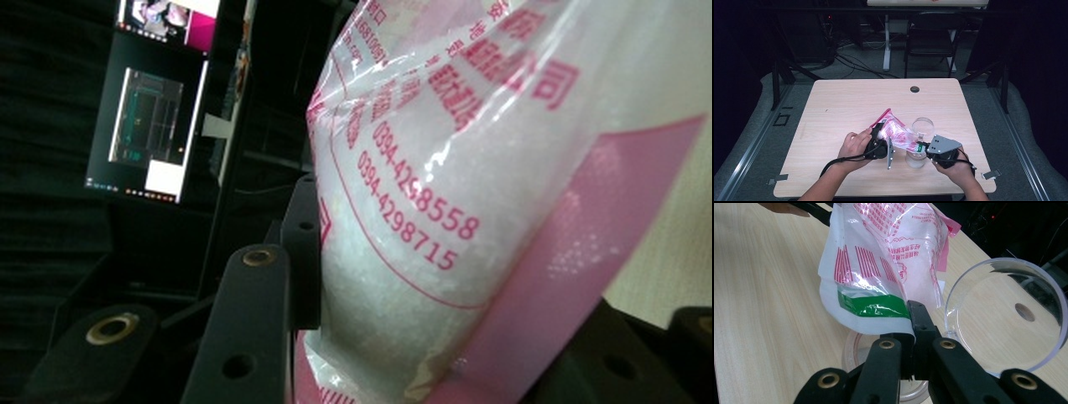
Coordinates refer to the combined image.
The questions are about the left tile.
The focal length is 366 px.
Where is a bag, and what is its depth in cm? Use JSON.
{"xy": [469, 194], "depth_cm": 5.9}
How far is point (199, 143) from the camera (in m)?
1.815
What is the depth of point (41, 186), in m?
1.922
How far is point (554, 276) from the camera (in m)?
0.057
